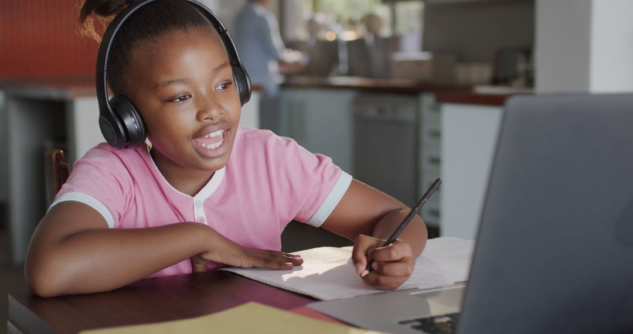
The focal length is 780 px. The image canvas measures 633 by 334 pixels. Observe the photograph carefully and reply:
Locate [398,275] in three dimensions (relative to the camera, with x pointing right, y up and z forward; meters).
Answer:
(0.10, -0.13, 0.92)

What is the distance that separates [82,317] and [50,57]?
4.96m

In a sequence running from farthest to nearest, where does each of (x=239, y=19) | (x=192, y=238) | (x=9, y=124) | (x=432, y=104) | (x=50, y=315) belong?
(x=239, y=19), (x=432, y=104), (x=9, y=124), (x=192, y=238), (x=50, y=315)

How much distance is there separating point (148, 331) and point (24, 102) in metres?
3.22

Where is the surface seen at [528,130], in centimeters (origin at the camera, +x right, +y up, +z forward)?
(15, 3, 56)

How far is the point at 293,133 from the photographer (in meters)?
5.54

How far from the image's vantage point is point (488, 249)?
0.57 metres

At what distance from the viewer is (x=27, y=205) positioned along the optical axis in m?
3.72

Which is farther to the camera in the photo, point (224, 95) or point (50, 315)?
point (224, 95)

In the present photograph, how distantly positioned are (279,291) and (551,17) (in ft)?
7.02

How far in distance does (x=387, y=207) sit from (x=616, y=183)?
2.26 ft

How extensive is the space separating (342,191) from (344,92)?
3.80 meters

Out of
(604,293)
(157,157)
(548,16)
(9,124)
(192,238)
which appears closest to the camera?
(604,293)

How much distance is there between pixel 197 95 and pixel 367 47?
470cm

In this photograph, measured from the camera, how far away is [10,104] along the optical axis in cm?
366

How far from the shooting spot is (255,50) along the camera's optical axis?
516cm

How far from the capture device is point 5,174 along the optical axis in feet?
16.3

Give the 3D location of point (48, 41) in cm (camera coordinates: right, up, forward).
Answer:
(-186, 87, 541)

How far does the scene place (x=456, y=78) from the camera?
518 cm

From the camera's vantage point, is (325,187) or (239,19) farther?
(239,19)

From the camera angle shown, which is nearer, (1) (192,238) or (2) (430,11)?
(1) (192,238)

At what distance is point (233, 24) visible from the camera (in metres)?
5.88

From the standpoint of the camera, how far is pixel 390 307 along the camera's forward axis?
2.80 ft
